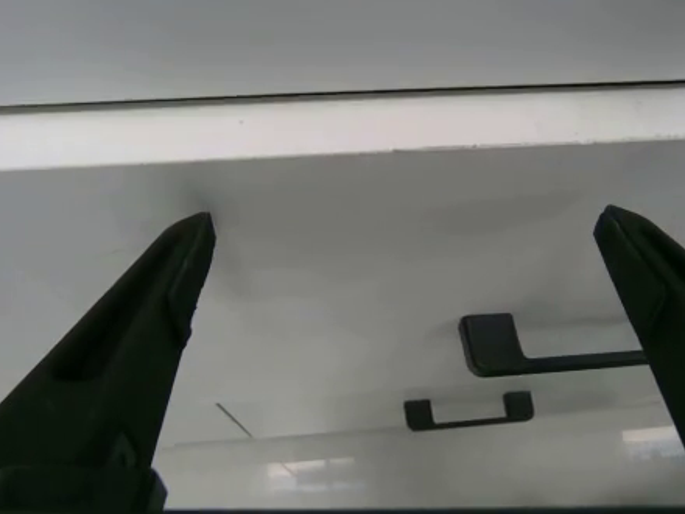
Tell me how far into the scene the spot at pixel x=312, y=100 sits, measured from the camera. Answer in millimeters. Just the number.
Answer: 132
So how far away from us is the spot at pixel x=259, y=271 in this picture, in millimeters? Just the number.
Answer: 161
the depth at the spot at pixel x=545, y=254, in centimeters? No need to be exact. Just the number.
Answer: 16
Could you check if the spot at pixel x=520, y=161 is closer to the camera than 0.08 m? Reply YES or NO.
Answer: NO
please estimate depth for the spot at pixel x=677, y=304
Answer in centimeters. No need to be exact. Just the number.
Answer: 9
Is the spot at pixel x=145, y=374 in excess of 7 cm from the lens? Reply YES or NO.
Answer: YES
